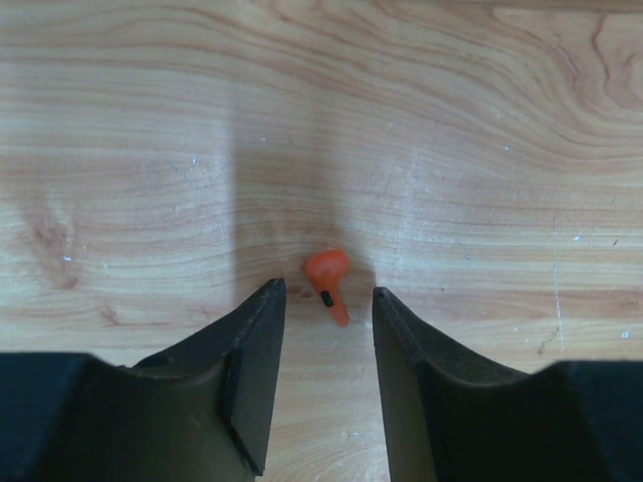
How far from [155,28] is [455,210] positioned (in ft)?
0.393

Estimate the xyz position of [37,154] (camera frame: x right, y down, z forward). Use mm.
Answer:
(-98, -30, 130)

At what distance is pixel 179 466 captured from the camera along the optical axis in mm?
57

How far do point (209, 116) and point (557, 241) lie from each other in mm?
141

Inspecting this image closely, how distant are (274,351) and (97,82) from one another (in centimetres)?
10.4

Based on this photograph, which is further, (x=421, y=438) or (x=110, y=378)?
(x=421, y=438)

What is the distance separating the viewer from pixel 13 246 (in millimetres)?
139

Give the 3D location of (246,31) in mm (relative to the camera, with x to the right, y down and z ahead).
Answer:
(-26, -68, 125)

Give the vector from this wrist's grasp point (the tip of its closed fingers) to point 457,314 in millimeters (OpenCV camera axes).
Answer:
(55, 11, 13)

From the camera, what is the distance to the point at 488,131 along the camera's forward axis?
14.1 centimetres

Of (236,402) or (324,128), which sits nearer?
(236,402)

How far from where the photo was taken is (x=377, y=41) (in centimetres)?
12.9

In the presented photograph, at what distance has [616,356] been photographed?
176 mm

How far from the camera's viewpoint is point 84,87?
12.6 cm

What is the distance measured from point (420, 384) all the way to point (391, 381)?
34 millimetres

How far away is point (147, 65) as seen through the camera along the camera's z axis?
0.125 metres

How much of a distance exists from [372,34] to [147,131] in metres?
0.082

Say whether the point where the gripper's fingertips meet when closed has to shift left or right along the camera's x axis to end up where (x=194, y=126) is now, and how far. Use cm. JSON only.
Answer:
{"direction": "left", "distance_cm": 4.4}

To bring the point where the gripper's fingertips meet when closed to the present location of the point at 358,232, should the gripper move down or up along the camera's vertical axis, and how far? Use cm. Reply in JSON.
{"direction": "up", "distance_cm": 2.3}

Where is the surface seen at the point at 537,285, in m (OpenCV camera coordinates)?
(0.087, 0.017, 0.162)

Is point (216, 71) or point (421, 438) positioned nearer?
point (421, 438)

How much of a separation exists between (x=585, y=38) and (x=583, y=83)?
0.58 inches

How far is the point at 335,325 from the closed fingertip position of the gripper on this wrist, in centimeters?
1.8

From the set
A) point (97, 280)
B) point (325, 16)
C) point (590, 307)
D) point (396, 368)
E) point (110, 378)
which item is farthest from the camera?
point (590, 307)

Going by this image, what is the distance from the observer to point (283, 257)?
5.85 inches

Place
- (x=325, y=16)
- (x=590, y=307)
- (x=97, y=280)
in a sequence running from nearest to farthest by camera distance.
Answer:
1. (x=325, y=16)
2. (x=97, y=280)
3. (x=590, y=307)

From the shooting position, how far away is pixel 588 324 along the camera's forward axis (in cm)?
17.0
